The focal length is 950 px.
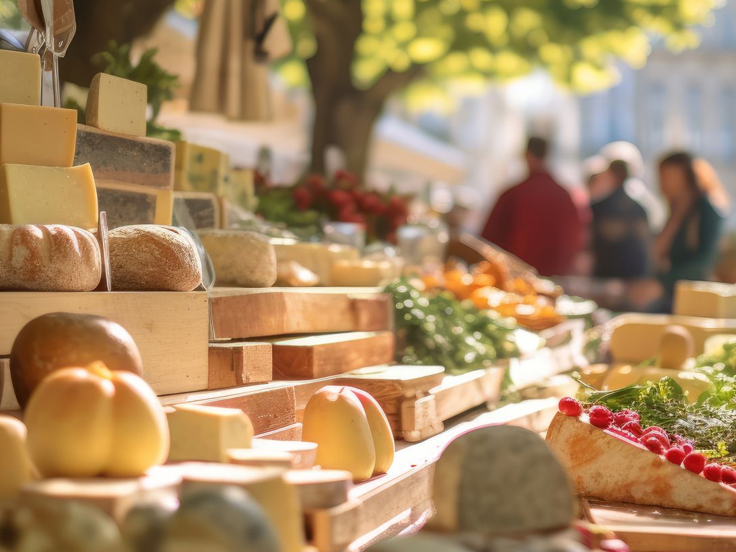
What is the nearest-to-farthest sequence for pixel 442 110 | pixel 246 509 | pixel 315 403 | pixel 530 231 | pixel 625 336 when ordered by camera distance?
pixel 246 509, pixel 315 403, pixel 625 336, pixel 530 231, pixel 442 110

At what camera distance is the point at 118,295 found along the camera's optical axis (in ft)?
8.08

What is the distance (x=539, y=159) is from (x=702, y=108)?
35.1m

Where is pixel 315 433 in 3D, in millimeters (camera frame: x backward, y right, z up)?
(-2329, -127, -384)

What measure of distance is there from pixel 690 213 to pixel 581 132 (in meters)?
33.6

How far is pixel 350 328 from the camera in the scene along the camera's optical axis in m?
3.66

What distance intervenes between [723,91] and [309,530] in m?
42.3

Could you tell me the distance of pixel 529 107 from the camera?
40.3 metres

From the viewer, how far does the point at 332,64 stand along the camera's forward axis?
354 inches

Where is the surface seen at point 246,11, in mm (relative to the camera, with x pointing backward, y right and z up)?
(-5479, -694, 1516)

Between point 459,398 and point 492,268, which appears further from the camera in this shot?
point 492,268

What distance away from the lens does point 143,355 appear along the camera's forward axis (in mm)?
2429

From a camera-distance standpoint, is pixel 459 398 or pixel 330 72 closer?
pixel 459 398

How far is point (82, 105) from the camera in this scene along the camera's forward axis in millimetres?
4197

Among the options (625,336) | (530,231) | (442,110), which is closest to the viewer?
(625,336)

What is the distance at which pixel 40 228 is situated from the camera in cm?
245

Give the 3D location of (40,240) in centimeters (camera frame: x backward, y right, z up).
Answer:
(-241, -81, 9)

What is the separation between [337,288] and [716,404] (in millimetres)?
1504

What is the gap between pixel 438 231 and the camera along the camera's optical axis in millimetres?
6497

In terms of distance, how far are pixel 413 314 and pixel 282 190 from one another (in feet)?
6.78

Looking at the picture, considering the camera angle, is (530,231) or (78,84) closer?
(78,84)

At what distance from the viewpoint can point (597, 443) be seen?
2.54 meters

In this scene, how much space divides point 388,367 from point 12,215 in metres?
1.32
